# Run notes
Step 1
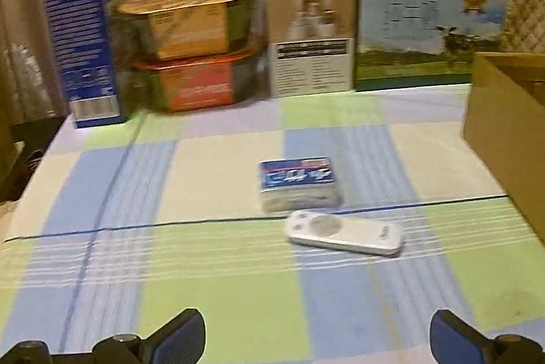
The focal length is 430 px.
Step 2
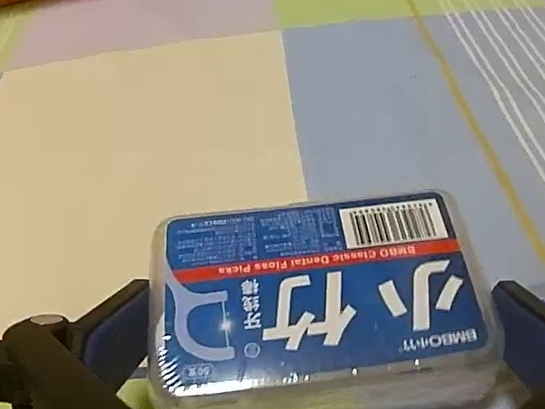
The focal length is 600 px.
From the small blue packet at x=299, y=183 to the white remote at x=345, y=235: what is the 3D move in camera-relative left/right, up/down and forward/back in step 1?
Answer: right: 4.5 cm / down: 5.1 cm / back: 2.9 cm
